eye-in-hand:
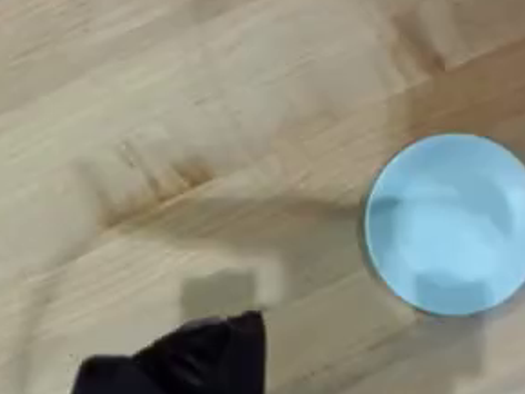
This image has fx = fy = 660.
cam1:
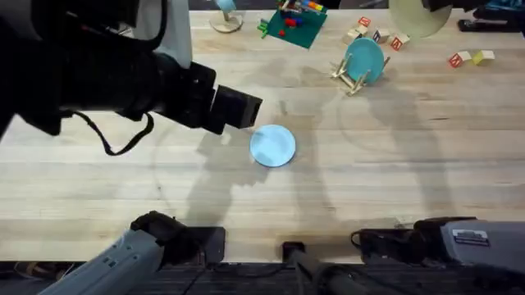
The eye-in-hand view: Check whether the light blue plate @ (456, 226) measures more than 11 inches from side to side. no
